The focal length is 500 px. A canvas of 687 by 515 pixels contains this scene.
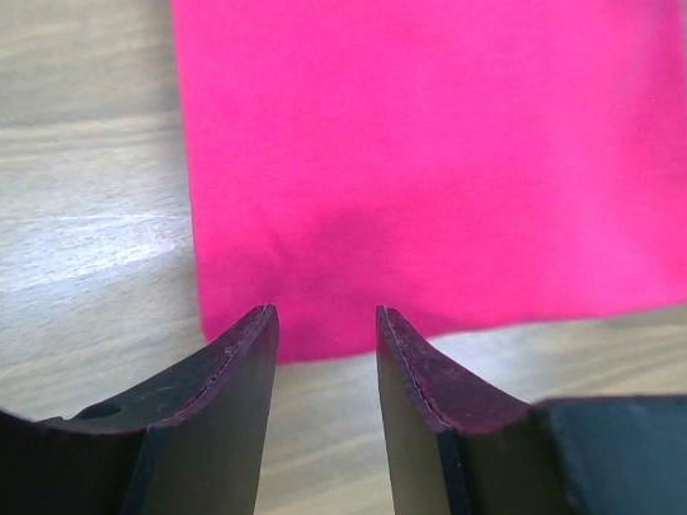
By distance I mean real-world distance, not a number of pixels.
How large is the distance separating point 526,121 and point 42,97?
19.2 cm

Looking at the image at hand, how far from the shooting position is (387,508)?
8.26 inches

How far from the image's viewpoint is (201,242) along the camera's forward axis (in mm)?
187

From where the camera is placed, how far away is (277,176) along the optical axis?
0.19 m

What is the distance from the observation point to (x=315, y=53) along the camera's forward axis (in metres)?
0.19

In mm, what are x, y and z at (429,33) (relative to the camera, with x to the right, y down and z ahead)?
(35, -92, 203)

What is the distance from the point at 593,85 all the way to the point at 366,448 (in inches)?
7.43

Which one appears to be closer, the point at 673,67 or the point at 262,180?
the point at 262,180

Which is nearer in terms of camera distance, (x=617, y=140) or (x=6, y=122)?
(x=6, y=122)

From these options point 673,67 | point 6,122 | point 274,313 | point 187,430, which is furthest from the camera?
point 673,67

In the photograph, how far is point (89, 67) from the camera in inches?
7.28

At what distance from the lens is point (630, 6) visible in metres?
0.23

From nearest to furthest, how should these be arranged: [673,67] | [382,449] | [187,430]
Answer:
[187,430]
[382,449]
[673,67]

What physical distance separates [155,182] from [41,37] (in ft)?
0.21

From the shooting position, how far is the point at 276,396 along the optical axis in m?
0.20

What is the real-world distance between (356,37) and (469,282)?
109 mm

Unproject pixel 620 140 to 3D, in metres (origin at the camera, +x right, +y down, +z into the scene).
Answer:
(0.127, -0.054, 0.226)

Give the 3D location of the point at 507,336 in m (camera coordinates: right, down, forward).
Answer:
(0.074, 0.036, 0.222)

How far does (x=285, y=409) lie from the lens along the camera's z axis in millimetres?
200

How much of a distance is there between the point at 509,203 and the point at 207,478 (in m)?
0.17

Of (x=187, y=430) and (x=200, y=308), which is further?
(x=200, y=308)

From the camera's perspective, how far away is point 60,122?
0.599 ft

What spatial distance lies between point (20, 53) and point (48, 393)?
0.12 m
